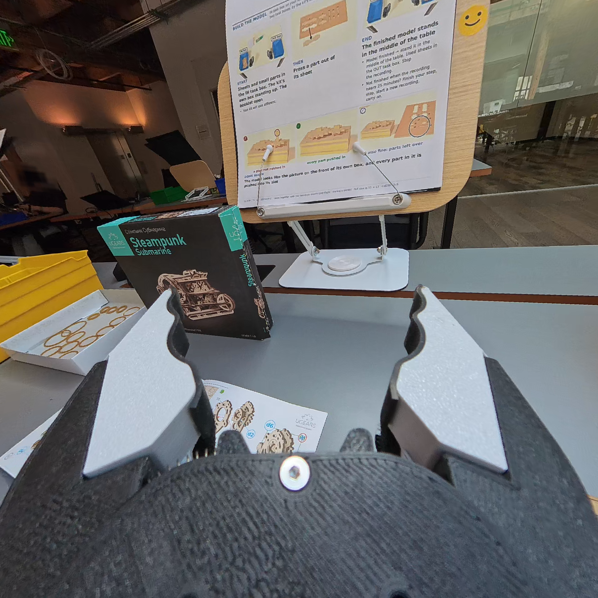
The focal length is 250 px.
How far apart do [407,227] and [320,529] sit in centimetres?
137.6

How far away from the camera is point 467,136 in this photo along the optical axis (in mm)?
278

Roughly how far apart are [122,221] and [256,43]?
297 mm

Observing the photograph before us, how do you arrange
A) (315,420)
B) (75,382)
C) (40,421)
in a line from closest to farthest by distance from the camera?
1. (315,420)
2. (40,421)
3. (75,382)

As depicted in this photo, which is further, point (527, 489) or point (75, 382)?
point (75, 382)

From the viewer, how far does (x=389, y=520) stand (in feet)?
0.14

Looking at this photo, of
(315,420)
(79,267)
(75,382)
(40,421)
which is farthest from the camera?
(79,267)

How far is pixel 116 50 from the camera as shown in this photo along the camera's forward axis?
4627 millimetres

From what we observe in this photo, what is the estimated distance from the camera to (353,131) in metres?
0.32

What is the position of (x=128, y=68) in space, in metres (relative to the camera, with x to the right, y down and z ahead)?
(-3.329, -4.508, 4.898)

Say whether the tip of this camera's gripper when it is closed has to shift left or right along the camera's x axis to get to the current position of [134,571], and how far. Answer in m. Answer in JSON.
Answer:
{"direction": "left", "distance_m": 0.024}

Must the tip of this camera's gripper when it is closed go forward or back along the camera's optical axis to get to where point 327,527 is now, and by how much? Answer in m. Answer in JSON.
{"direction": "back", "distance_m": 0.110}

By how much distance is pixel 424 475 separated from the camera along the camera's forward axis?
50 mm

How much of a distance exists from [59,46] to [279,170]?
666.3cm

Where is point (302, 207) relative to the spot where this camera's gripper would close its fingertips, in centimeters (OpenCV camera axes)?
(0.6, -11.2, 19.0)

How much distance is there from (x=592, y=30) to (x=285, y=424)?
4.72 meters

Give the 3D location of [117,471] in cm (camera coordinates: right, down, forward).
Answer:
(-3.9, 3.7, 5.4)

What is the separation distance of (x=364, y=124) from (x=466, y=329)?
0.28 m

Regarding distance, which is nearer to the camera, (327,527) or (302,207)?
(327,527)

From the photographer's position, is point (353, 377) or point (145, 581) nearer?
point (145, 581)

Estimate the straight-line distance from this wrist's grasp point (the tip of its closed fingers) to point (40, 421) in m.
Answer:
0.36

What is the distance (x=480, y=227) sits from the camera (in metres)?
2.46

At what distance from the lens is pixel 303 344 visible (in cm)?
32.0

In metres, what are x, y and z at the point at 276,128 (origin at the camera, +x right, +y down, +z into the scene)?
(-0.032, -0.240, 0.354)

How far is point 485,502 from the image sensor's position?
1.94 inches

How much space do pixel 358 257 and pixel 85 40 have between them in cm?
682.8

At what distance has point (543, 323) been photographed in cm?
28.3
